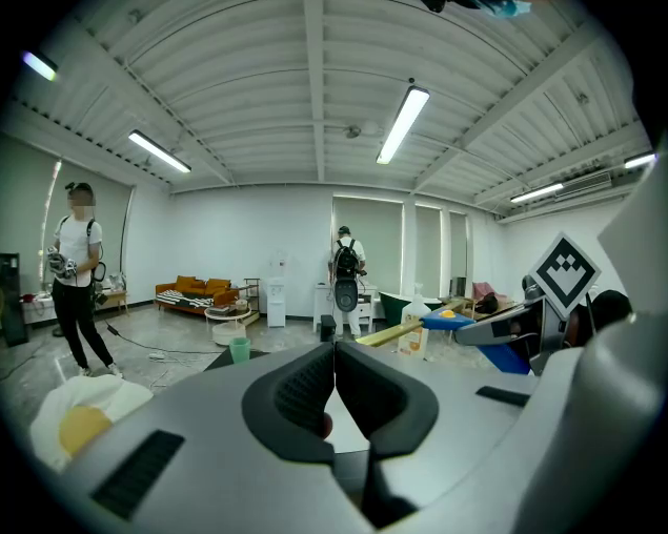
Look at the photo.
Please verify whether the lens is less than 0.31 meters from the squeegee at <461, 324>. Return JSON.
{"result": true}
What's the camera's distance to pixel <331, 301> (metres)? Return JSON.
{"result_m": 2.59}
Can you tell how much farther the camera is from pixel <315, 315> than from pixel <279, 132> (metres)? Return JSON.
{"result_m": 0.81}
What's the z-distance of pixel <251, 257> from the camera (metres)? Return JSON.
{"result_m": 3.04}
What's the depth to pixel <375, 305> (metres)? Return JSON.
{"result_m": 3.13}
